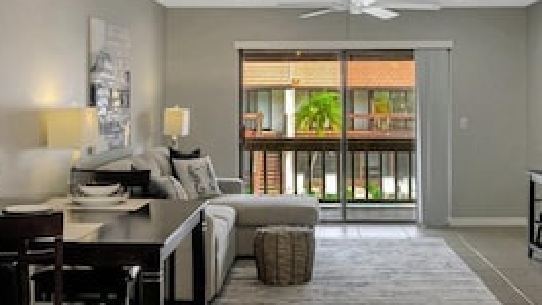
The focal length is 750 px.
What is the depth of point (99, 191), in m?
4.11
